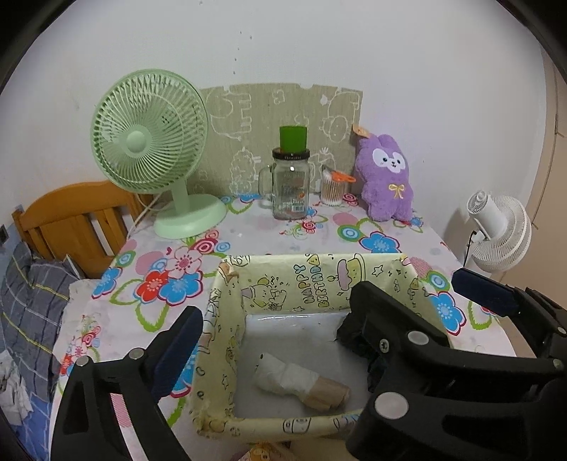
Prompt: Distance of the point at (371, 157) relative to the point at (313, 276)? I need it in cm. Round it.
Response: 36

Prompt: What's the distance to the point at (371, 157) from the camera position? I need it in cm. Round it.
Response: 44

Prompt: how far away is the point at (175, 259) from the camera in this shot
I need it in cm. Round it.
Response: 35

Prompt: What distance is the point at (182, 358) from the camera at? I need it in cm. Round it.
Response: 8

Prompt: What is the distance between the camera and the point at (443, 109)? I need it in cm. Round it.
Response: 41

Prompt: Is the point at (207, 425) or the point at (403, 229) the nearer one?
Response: point at (207, 425)

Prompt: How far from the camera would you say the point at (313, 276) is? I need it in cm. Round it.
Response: 22

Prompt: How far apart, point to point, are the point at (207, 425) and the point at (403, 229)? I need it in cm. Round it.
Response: 48

